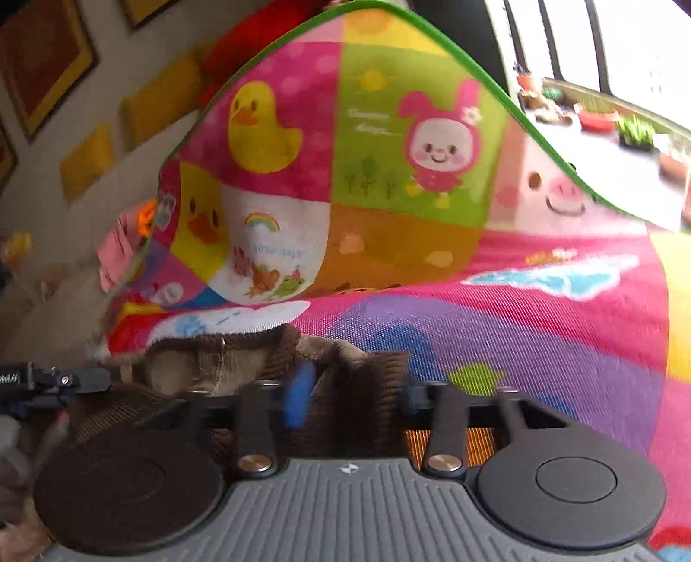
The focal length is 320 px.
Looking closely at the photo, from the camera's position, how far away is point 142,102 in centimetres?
88.6

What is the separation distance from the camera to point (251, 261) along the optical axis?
1.516 feet

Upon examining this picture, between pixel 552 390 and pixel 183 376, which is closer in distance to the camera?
pixel 552 390

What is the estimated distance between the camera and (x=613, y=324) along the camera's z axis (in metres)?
0.126

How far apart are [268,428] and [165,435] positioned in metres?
0.026

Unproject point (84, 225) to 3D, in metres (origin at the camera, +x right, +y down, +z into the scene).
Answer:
(-1.218, -0.311, 1.078)

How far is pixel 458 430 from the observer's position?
0.224 feet

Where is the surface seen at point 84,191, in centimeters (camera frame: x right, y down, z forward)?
(-123.1, -47.2, 105.6)

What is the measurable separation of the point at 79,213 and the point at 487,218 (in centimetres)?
161.1

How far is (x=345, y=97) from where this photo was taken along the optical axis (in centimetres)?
29.6

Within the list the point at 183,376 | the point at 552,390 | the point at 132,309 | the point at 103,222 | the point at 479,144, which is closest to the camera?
the point at 552,390

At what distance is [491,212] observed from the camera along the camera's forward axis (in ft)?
1.116

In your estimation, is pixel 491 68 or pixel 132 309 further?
pixel 491 68

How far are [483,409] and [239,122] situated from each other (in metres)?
0.407

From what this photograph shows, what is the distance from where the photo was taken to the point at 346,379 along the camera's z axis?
0.407 ft

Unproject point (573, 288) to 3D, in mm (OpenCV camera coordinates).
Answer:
(129, -3, 155)

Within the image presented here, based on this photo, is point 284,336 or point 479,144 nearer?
point 284,336

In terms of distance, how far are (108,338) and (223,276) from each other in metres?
0.230

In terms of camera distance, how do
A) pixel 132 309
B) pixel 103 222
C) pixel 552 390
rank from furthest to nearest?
pixel 103 222
pixel 132 309
pixel 552 390

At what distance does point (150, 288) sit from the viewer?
1.847ft

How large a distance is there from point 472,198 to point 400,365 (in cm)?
29.3

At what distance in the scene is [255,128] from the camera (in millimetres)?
344

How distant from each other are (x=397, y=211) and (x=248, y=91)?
240 millimetres
